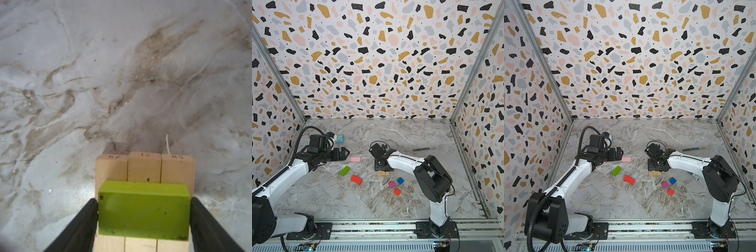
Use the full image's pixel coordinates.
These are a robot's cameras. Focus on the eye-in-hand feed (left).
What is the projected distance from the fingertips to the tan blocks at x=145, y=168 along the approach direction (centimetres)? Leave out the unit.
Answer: 1.8
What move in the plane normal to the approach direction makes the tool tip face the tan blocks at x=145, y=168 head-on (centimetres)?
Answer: right by 0.2, up by 1.4
